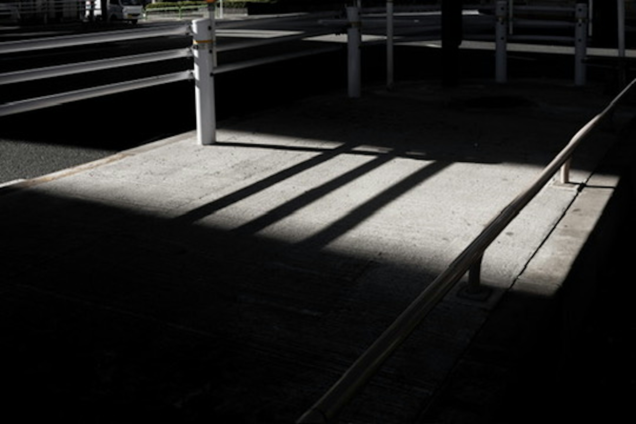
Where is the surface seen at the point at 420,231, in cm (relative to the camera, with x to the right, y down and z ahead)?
(68, 13, 620)

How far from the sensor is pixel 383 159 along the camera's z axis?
8414 millimetres

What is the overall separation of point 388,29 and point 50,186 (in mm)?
6658

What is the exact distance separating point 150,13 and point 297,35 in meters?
38.3

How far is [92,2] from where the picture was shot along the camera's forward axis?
3862 cm

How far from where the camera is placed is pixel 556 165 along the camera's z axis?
5758mm

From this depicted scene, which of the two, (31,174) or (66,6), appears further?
(66,6)

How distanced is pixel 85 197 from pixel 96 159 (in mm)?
1574

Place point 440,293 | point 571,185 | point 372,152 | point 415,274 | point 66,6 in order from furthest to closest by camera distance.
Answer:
point 66,6 > point 372,152 > point 571,185 > point 415,274 > point 440,293

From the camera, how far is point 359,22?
38.7ft

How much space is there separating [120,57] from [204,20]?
156 centimetres

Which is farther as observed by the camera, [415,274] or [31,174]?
[31,174]

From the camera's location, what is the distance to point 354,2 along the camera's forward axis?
13969 mm

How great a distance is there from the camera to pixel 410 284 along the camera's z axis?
17.0 ft

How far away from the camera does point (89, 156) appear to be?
870 cm

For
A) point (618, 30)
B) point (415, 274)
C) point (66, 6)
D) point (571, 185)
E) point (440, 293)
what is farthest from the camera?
point (66, 6)

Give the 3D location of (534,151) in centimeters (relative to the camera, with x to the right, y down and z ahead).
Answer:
(204, -57, 876)

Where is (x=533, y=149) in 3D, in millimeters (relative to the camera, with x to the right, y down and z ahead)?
(2053, -597, 8859)

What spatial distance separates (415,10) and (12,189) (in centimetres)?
2545

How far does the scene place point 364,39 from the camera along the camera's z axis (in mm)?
22656

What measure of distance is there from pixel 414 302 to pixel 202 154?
224 inches

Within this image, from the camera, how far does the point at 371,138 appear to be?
945 cm
